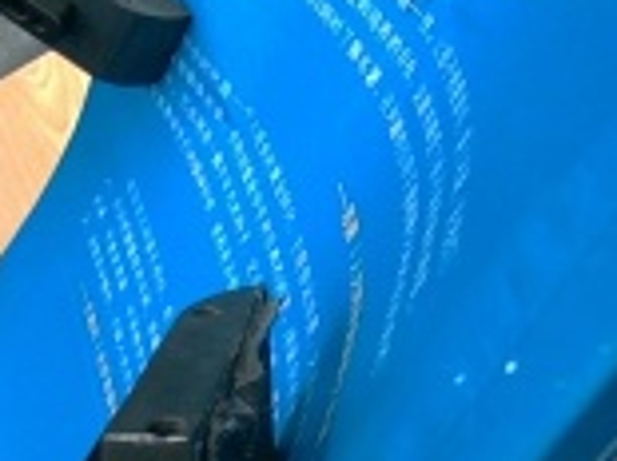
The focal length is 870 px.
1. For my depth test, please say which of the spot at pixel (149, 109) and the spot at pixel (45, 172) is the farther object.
The spot at pixel (45, 172).
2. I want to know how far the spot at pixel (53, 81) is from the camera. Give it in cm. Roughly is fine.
46 cm.
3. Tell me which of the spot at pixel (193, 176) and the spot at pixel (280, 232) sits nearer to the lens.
The spot at pixel (280, 232).
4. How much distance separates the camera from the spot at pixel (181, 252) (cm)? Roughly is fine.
16 cm.
